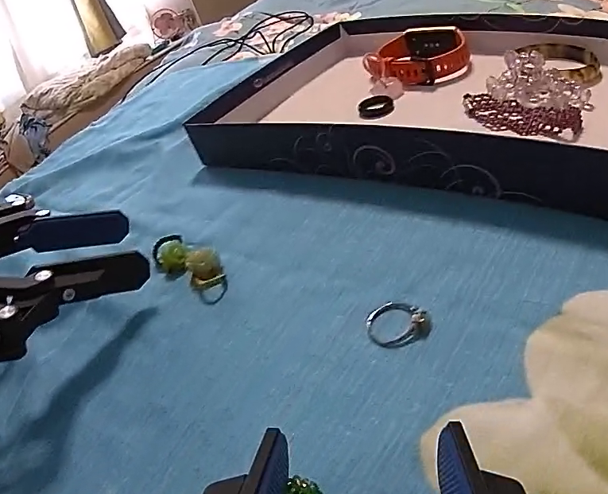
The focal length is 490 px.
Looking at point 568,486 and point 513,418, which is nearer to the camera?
point 568,486

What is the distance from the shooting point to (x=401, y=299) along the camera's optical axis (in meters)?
0.172

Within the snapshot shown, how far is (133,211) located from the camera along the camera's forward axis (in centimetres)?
30.7

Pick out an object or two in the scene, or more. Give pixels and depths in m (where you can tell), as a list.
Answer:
- silver ring (398,324)
- dark blue tray (462,169): 0.197 m

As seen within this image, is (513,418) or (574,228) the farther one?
(574,228)

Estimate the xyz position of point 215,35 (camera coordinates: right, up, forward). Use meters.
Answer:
(-0.227, 0.530, 1.126)

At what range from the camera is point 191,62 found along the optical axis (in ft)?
3.246

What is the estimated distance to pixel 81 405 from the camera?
18.6cm

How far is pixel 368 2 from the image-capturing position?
38.81 inches

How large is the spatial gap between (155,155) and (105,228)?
13.0 cm

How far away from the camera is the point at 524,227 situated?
0.178m

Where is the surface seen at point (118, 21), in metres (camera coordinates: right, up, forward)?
(-1.039, 1.266, 2.358)

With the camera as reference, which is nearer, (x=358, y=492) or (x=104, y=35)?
(x=358, y=492)

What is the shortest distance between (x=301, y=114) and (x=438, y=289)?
202 millimetres

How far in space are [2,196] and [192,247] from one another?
0.354 metres

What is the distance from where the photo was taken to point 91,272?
0.651 feet

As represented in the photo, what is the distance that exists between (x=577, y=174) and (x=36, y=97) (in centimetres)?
243.0

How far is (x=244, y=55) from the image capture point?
0.918 metres
